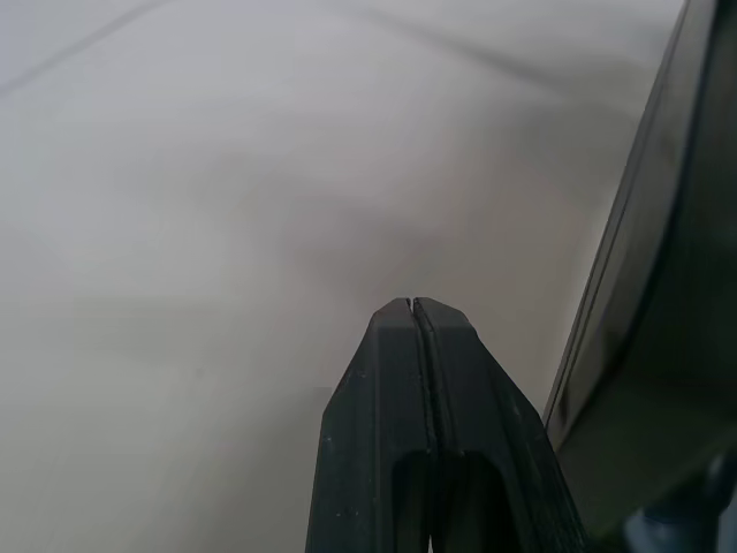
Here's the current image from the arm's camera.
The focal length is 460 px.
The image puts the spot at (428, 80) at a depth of 20.4cm.
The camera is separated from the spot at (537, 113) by 19.7cm.
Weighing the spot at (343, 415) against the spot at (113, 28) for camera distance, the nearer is the spot at (343, 415).
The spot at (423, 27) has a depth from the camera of 22.9cm.
